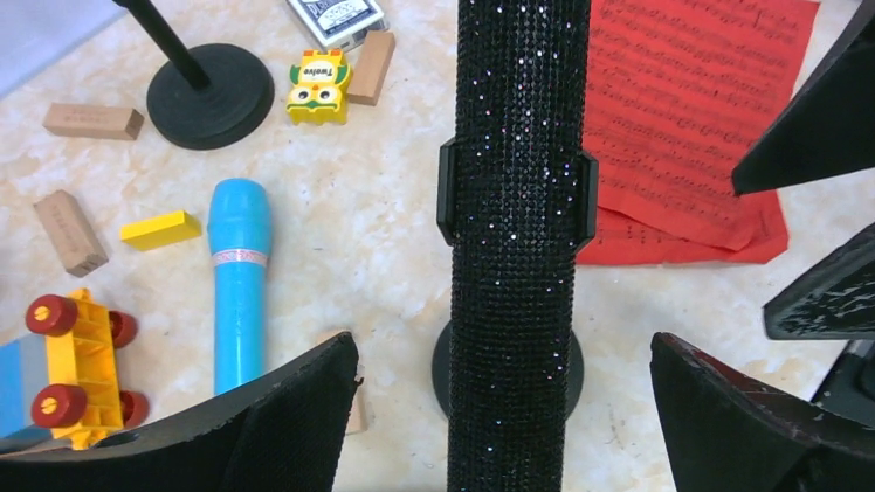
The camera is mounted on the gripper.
When the mic holder seen at (212, 88) is moved to the colourful toy vehicle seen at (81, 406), is the motion up or down in the image?
[A] up
[B] down

[B]

Based on the image, should the gripper go left or right to retreat from the yellow block seen at (170, 228)?
[A] left
[B] right

[B]

Pick down or up: on screen, which way is the yellow block seen at (170, 228) from the mic holder seen at (212, 88)?
[A] down
[B] up

[A]

